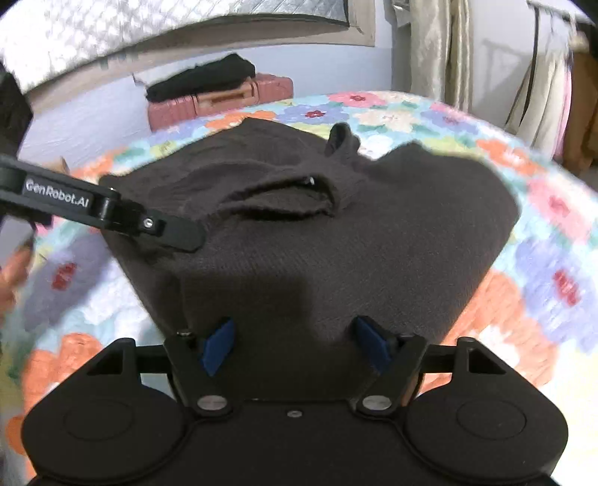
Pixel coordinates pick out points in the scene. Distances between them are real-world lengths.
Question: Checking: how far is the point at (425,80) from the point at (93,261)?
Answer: 1.286 meters

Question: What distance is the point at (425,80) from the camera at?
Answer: 0.920 meters

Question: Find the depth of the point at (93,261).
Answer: 0.280 meters

